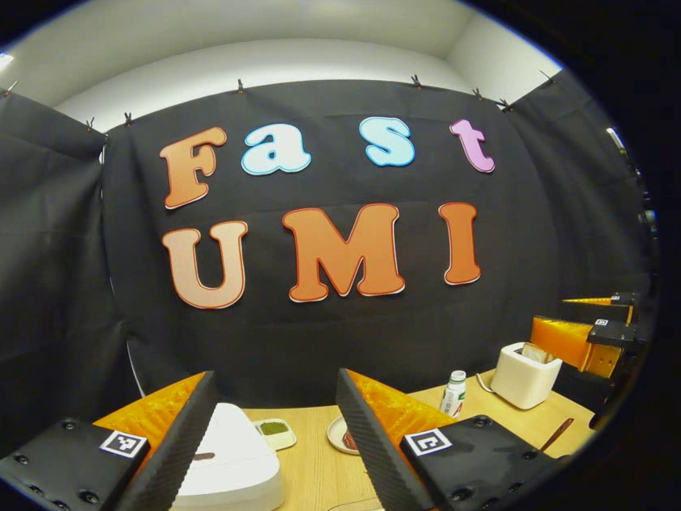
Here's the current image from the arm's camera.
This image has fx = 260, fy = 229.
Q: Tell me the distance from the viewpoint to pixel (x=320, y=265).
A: About 0.768 metres
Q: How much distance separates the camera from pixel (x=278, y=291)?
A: About 0.761 metres
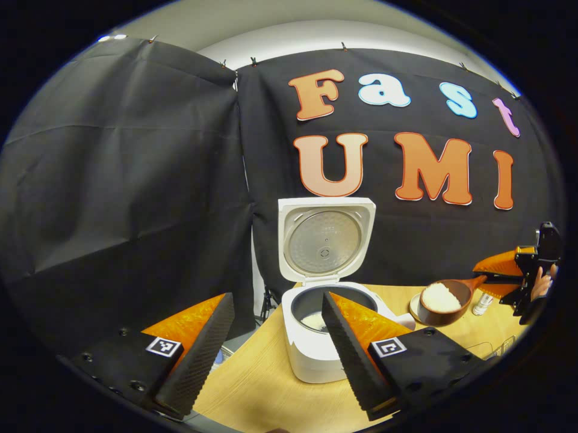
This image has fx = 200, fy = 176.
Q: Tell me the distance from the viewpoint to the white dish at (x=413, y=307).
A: About 0.479 metres
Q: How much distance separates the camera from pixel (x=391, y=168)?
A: About 0.664 metres
